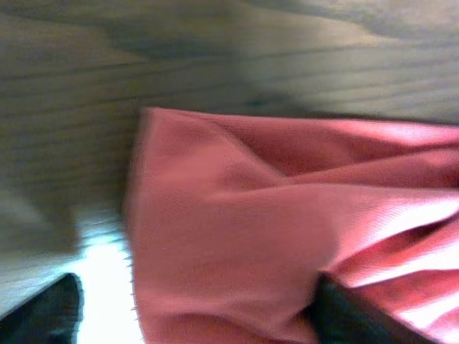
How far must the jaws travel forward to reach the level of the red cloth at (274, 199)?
0.9 cm.

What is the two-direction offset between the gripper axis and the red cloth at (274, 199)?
2.4 cm right, 2.6 cm up.

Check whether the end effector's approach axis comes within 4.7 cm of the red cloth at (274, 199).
Yes.

